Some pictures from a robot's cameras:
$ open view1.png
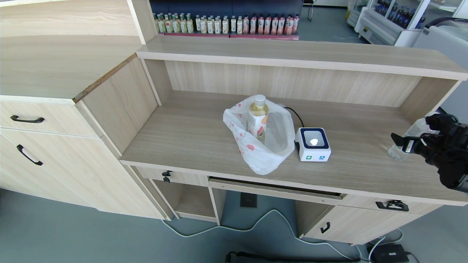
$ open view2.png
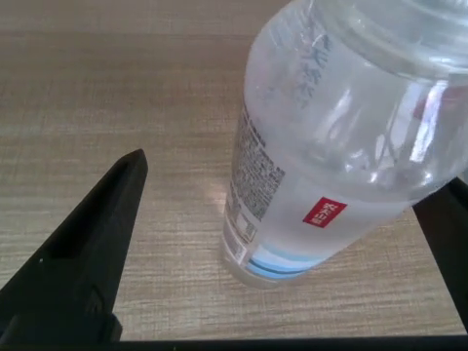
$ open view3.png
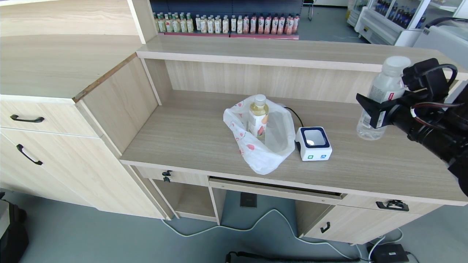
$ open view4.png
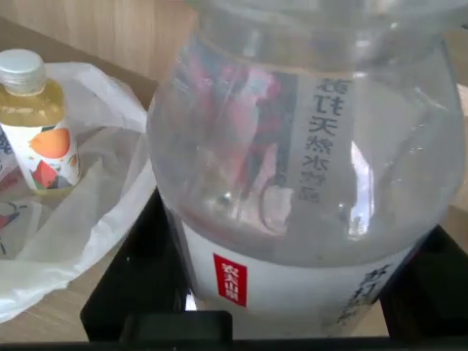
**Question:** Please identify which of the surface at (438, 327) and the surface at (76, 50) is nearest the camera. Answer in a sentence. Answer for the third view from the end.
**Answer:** The surface at (438, 327) is closer to the camera.

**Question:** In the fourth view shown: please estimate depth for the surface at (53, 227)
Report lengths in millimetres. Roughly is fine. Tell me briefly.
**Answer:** Close to 391 mm.

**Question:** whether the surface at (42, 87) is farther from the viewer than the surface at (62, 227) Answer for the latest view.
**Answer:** No

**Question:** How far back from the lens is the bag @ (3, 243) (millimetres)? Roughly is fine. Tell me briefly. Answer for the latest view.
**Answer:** 372 mm, roughly.

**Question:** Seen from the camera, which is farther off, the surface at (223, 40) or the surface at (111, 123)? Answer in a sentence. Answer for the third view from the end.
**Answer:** The surface at (223, 40) is further.

